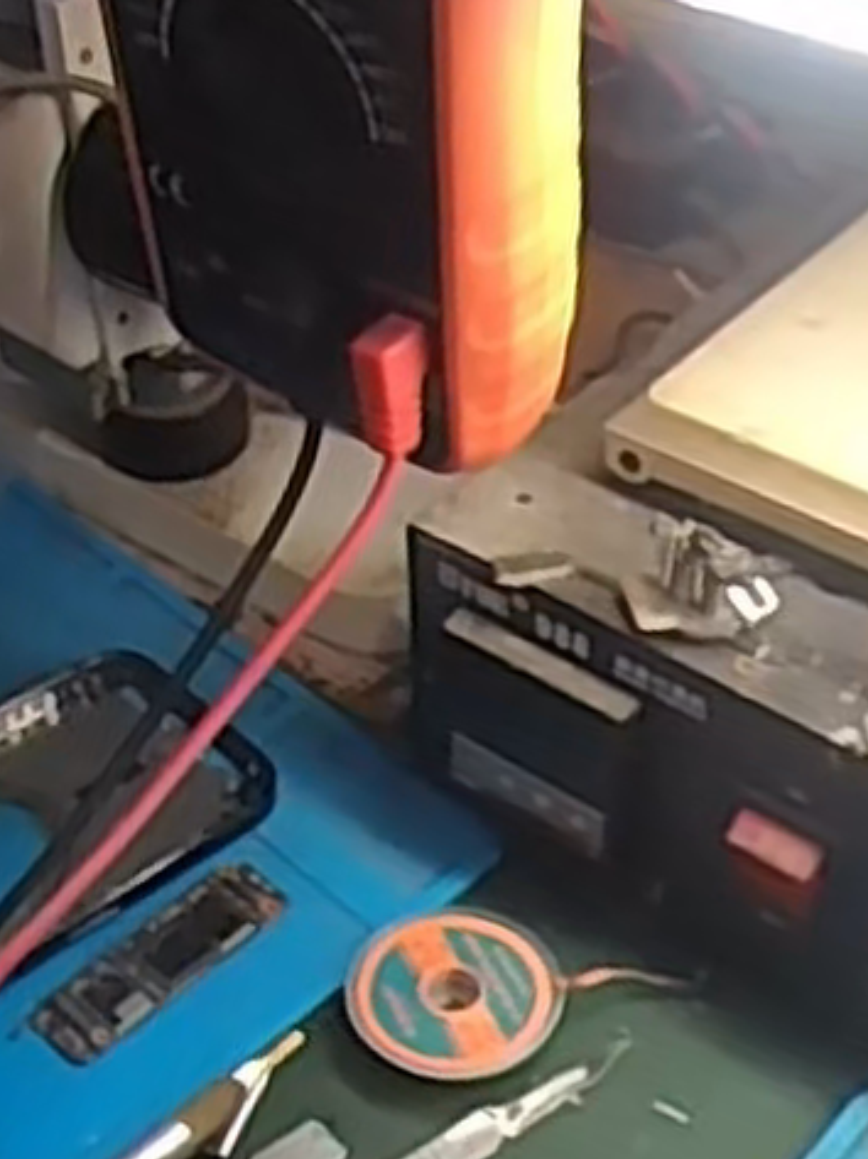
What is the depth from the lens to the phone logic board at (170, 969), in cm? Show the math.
Edges: (49, 1046), (265, 878)
Actual size parallel to the image plane ≈ 6.3 cm
Size in pixels = √((265 − 49)² + (1046 − 878)²) = 274 px
Focal length ≈ 1850 px
Depth = focal length × actual size / size in pixels = 1850 × 6.3 / 274 = 42.5 cm
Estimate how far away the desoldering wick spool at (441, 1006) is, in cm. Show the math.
Edges: (343, 996), (566, 996)
Actual size parallel to the image plane ≈ 4.9 cm
Size in pixels = 566 − 343 = 223 px
Depth = focal length × actual size / size in pixels = 1850 × 4.9 / 223 = 40.7 cm
